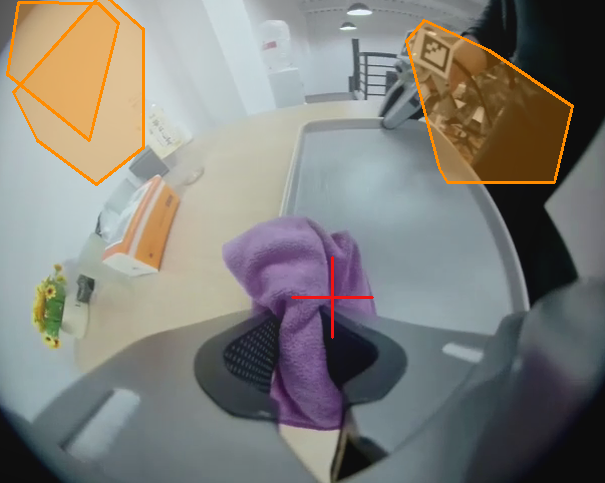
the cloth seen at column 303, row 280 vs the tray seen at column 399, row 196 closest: cloth
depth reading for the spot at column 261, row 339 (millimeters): 83
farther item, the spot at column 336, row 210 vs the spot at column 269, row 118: spot at column 269, row 118
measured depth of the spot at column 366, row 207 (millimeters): 157
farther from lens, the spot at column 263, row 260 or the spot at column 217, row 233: spot at column 217, row 233
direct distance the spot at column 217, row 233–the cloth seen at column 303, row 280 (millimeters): 156
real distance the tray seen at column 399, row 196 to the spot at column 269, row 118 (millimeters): 438
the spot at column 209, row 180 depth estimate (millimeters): 258
